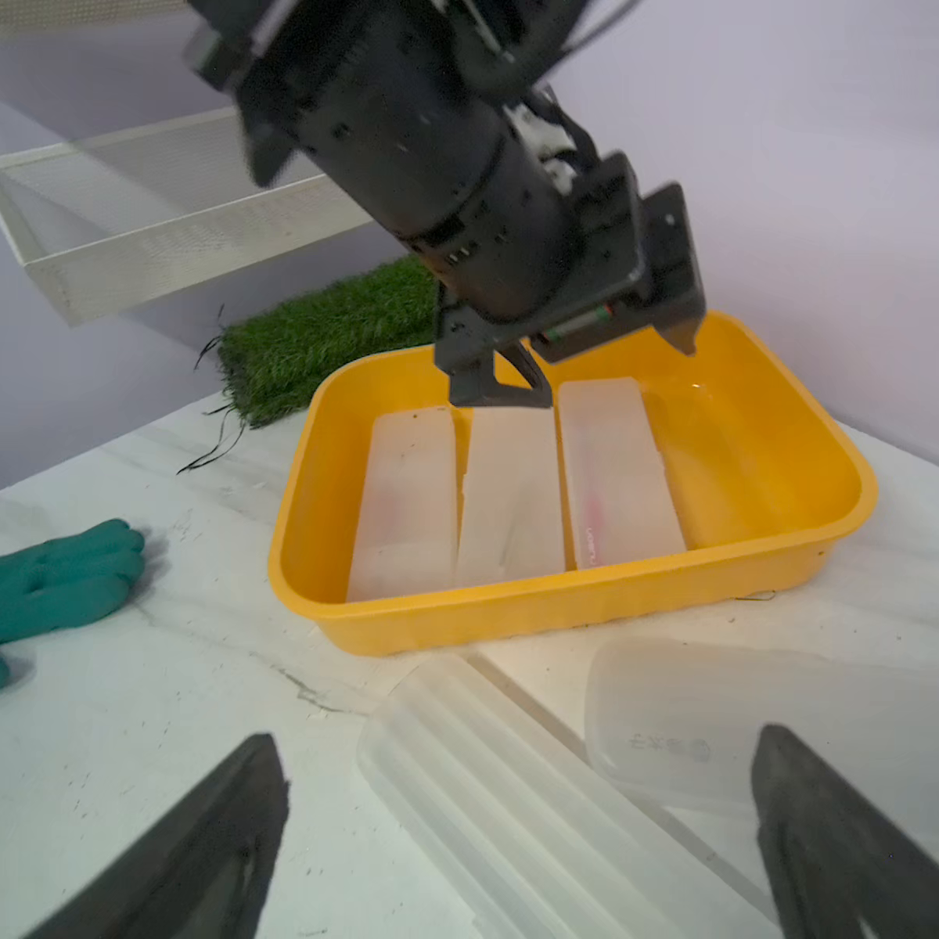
Input: Which way should I jog the tool to line it up with the yellow plastic tub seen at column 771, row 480, left or right?
Output: Should be right.
Input: How much approach distance remains between the fingertips and the yellow plastic tub?
Output: 27.7 centimeters forward.
